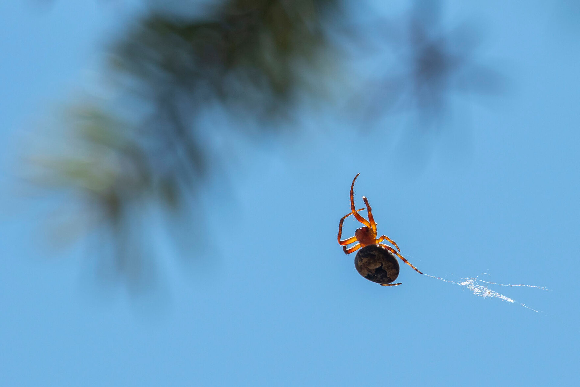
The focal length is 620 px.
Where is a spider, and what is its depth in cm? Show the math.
Position in the image: (372, 244)
Edge pixels: (350, 186), (391, 284)
Span in the image = √((391 − 350)² + (284 − 186)²) = 106 px
Physical span ≈ 2.2 cm
Distance from the camera = focal length × physical span ÷ span in the image = 620 × 2.2 ÷ 106 = 12.9 cm
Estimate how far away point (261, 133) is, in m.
0.067
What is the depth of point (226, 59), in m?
0.066
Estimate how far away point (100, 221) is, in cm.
6.1
